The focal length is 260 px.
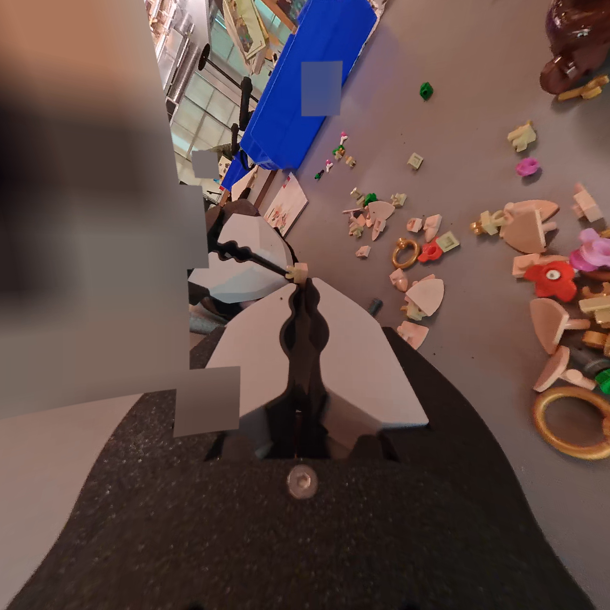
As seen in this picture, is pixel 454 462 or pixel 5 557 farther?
pixel 5 557

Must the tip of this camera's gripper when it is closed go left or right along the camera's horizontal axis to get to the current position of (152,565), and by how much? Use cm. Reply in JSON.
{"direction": "left", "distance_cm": 2.2}

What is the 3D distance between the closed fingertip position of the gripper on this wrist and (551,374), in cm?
10.5

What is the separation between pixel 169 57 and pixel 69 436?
23.061ft

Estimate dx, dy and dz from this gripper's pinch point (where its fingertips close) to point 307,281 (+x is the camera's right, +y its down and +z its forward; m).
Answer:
(0.003, -0.002, -0.007)

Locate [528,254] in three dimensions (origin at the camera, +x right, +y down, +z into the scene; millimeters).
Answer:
(86, -19, 98)

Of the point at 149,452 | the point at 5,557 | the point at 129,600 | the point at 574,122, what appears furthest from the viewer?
the point at 5,557

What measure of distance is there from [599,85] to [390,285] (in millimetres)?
114

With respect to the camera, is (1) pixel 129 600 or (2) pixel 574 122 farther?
(2) pixel 574 122

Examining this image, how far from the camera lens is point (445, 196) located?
15.0cm

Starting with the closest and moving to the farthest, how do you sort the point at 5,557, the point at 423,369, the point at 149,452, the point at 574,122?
the point at 149,452, the point at 423,369, the point at 574,122, the point at 5,557

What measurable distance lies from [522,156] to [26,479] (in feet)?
1.15

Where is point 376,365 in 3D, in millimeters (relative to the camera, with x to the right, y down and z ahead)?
(22, 19, 79)

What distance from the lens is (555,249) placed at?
95 mm

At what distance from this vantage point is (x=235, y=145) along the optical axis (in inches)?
47.11

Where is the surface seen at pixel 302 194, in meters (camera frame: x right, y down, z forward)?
(-0.004, -0.169, 0.393)

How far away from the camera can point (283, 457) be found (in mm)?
174

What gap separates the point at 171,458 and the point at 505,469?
73 mm

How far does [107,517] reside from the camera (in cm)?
4.8

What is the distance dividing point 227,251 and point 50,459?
0.648 ft

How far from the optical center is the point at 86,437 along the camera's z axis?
0.20 metres

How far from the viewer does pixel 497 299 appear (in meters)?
0.10

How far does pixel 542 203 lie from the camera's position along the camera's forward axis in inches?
4.08

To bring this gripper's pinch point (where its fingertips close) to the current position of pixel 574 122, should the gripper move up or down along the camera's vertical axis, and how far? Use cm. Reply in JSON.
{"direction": "up", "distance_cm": 6.6}

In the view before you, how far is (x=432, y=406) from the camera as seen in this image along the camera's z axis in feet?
0.22

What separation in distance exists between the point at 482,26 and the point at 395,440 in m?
0.28

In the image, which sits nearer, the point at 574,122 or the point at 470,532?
the point at 470,532
